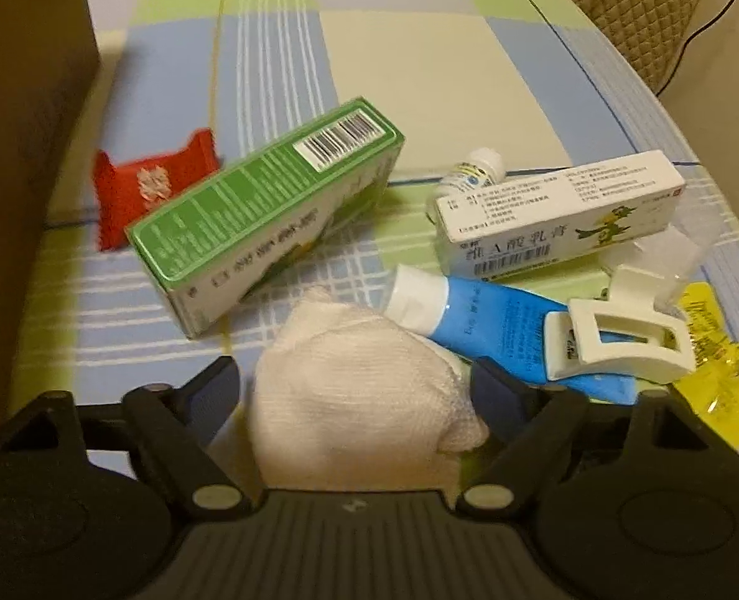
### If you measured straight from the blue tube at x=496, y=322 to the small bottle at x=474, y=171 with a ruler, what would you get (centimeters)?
approx 7.8 centimeters

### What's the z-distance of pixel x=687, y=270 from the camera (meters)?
0.249 meters from the camera.

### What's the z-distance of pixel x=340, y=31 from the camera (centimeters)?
29.2 centimeters, roughly.

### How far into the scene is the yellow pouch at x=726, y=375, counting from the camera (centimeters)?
That's 19.5 centimeters.

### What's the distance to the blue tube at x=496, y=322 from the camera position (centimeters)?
Maybe 19.1 centimeters.

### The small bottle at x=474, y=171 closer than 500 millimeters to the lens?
yes

